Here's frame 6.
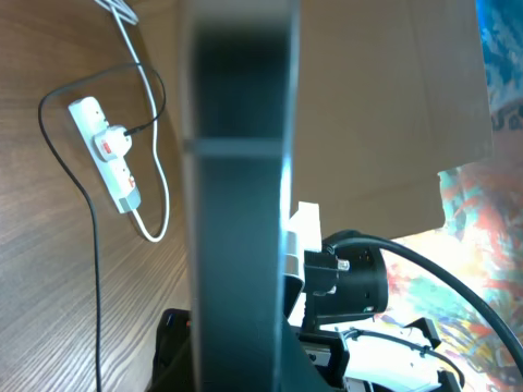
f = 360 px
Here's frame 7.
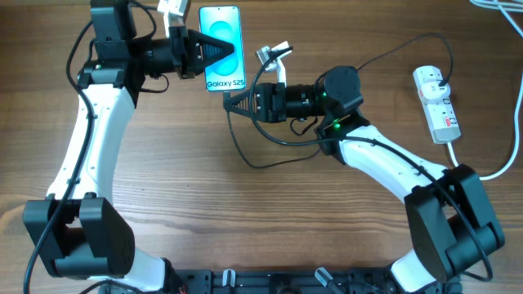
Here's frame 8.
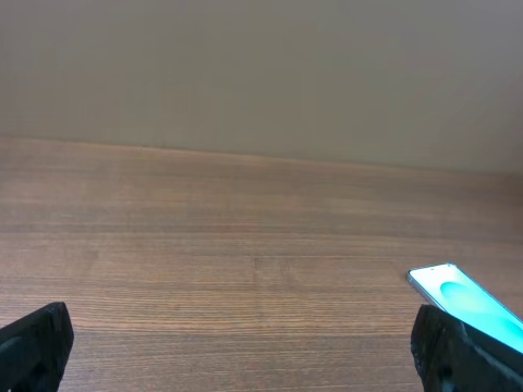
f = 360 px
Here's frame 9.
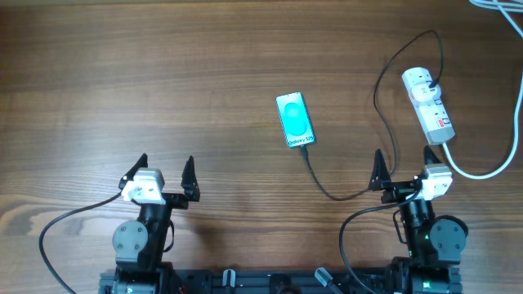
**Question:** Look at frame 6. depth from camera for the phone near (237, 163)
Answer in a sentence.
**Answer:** The phone near (237, 163) sits 5.1 cm from the camera.

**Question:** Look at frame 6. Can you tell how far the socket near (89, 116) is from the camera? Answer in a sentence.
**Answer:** Relative to the camera, the socket near (89, 116) sits at a depth of 56.0 cm.

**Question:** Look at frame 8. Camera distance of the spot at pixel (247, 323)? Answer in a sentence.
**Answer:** The spot at pixel (247, 323) lies at roughly 31.2 cm from the camera.

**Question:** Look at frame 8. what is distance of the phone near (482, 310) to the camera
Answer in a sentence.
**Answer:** The camera is separated from the phone near (482, 310) by 35.8 cm.

